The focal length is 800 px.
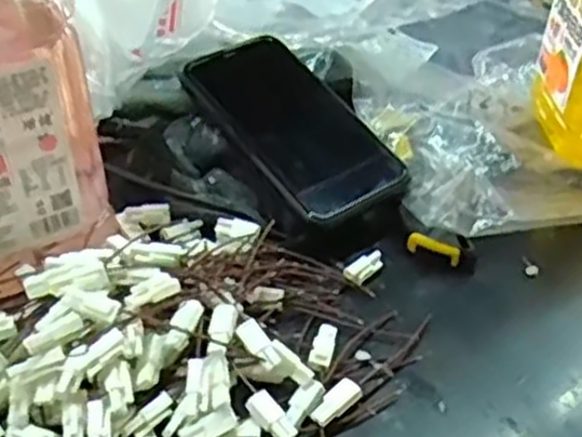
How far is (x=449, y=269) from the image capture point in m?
0.456

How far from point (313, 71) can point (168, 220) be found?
0.489ft

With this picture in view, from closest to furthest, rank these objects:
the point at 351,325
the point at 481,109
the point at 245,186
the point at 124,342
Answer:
the point at 124,342
the point at 351,325
the point at 245,186
the point at 481,109

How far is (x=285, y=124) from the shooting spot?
0.484m

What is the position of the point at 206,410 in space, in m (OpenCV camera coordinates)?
(-0.037, 0.085, 0.355)

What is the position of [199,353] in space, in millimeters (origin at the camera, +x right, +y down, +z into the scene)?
(-42, 61, 365)

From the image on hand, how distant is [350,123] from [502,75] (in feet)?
0.536

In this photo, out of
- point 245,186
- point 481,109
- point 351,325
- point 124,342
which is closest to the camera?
point 124,342

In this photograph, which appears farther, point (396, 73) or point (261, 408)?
point (396, 73)

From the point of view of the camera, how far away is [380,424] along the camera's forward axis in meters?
0.378

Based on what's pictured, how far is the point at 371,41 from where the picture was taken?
62.3 cm

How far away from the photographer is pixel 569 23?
1.645 ft

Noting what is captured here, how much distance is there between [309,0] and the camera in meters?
0.671

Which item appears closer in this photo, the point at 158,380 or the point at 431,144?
the point at 158,380

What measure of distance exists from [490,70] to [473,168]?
0.143 metres

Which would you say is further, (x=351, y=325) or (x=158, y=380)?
(x=351, y=325)

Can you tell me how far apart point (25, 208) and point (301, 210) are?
14.8 centimetres

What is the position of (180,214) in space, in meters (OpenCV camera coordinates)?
(-0.064, -0.002, 0.467)

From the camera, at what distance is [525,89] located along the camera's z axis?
58.5cm

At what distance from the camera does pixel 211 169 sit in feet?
1.621

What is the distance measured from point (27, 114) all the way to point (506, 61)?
37.2cm

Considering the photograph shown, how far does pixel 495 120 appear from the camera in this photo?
546 millimetres

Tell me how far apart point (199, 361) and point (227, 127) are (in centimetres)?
17.5
